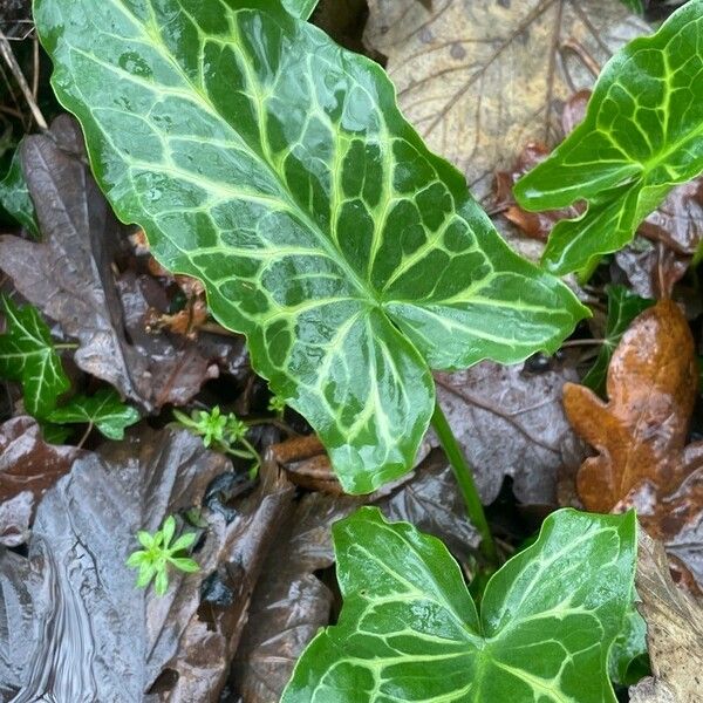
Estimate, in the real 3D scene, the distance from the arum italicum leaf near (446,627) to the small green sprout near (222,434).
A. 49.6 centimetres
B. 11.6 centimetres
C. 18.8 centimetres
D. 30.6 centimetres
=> B
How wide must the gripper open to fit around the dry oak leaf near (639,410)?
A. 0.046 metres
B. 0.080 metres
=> A
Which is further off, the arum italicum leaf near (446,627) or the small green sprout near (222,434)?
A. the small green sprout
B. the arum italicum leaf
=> A
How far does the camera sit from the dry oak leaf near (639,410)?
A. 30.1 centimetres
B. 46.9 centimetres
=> B
